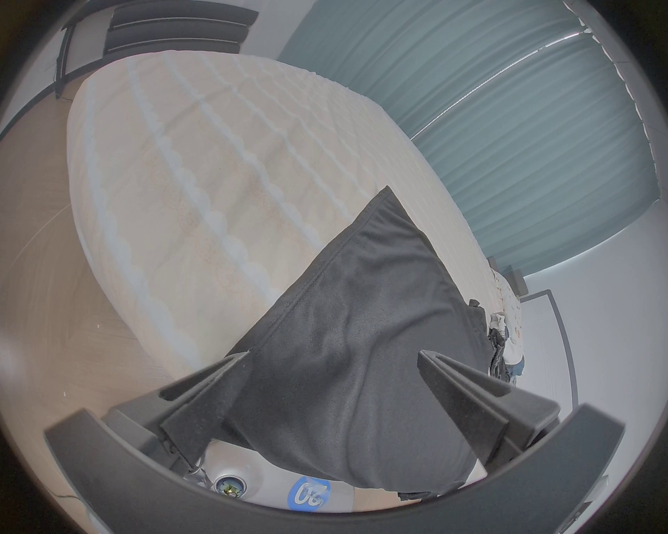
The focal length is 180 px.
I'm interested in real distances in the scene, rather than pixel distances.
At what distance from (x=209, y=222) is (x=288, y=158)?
0.14 metres

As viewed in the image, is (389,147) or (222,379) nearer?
(222,379)

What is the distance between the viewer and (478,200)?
3.989 feet

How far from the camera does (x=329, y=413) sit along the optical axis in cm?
13.2

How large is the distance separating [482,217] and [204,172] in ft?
6.09

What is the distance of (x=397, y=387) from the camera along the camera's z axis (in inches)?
7.39

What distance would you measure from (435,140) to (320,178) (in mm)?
1510

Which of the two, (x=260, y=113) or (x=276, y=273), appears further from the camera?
(x=260, y=113)

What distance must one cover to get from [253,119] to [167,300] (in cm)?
25.6

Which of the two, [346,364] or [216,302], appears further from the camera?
[346,364]

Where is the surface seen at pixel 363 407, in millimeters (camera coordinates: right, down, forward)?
(30, 142, 153)

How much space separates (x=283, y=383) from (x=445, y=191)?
1.26m

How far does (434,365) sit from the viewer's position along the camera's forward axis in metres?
0.07

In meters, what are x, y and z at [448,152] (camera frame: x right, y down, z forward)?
(0.922, -0.915, 1.137)

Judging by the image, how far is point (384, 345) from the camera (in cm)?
19.6

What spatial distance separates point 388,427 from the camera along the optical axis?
0.16m

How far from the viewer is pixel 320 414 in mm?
128

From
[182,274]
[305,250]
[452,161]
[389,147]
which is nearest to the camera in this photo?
[182,274]

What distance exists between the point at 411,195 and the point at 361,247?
328 mm

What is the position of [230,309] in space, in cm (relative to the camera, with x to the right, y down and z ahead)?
(-7.5, 3.1, 12.0)

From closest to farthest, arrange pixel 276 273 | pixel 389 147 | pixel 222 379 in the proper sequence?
pixel 222 379
pixel 276 273
pixel 389 147

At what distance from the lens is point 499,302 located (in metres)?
0.89

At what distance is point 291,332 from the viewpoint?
14.0 cm
